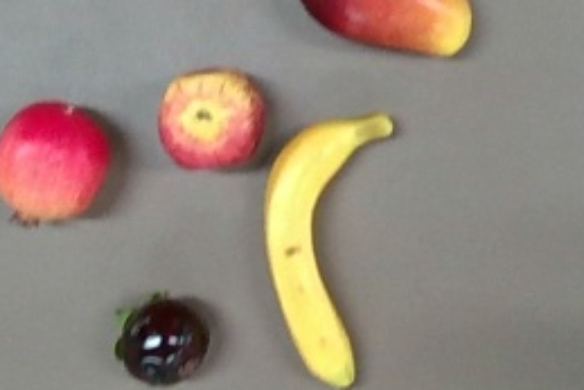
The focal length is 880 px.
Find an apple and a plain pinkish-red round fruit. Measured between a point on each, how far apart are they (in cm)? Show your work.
Apple: at (213, 109), depth: about 55.6 cm
Plain pinkish-red round fruit: at (52, 149), depth: about 55.8 cm
Gap across the image: about 10.6 cm
Depth gap = 55.8 - 55.6 = 0.2 cm
Straight-line distance = sqrt(gap across the image^2 + depth gap^2) = sqrt(10.6^2 + 0.2^2) = 10.6 cm
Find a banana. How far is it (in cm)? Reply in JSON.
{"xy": [323, 147], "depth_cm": 58.2}
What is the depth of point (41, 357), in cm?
63.9
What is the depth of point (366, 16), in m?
0.559
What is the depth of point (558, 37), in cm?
60.5
